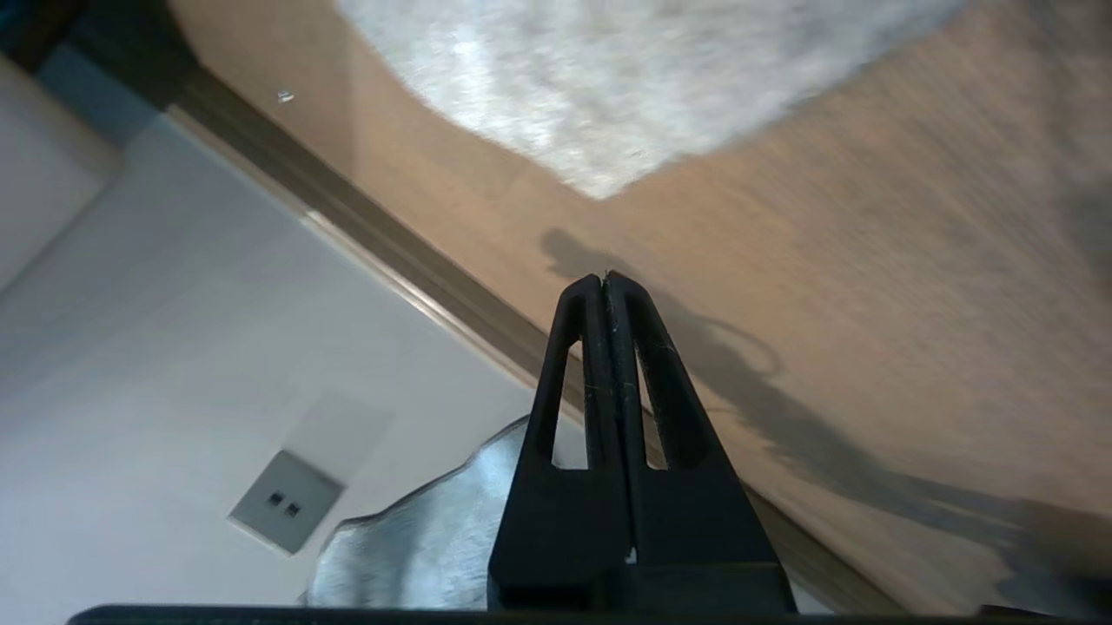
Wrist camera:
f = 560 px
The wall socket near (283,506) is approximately 8.6 centimetres in width.
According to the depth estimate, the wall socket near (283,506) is 64.3 centimetres from the camera.
